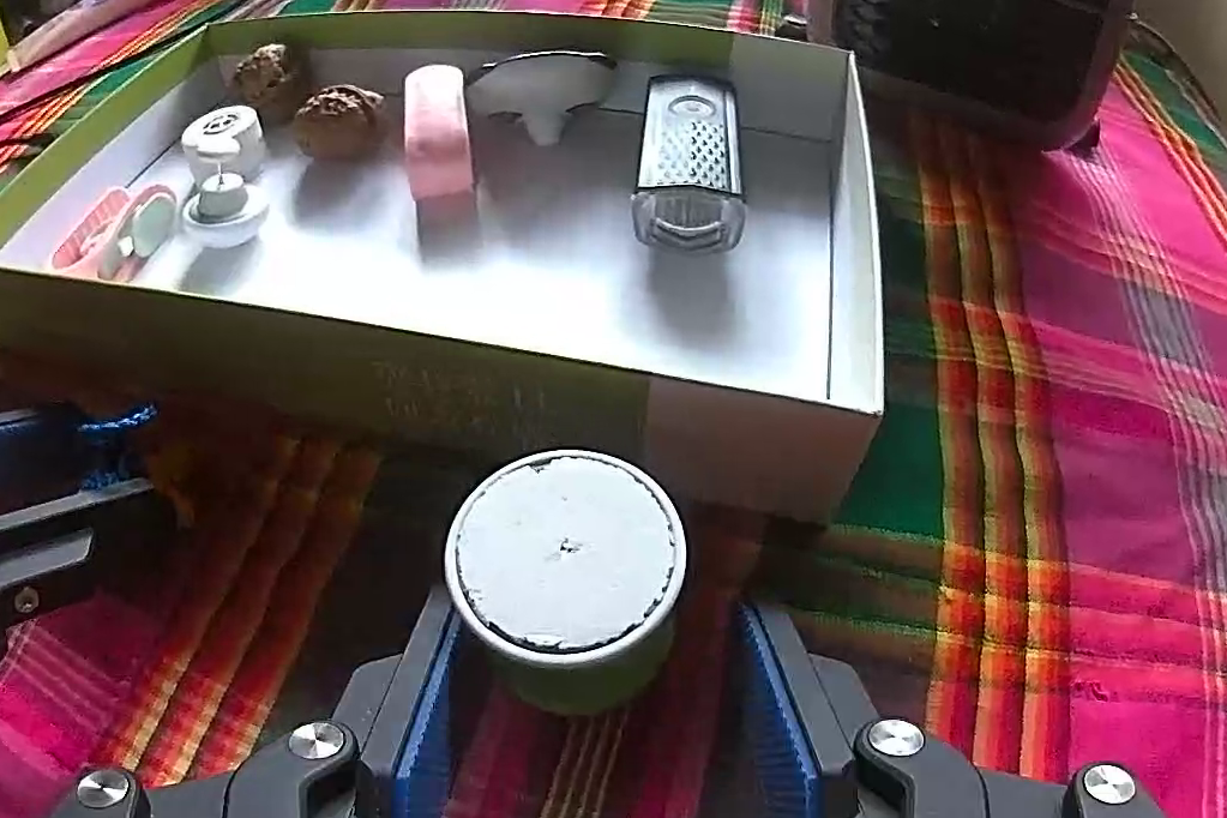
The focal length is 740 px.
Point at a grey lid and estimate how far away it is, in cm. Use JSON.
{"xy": [566, 582], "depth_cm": 9.8}
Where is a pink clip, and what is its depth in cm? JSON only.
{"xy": [437, 128], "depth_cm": 18.8}
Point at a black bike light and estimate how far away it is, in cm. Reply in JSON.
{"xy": [689, 164], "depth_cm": 17.3}
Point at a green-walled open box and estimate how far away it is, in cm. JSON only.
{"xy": [386, 378], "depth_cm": 13.1}
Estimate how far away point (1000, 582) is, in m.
0.13
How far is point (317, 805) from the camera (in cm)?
7.0
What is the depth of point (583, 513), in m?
0.10
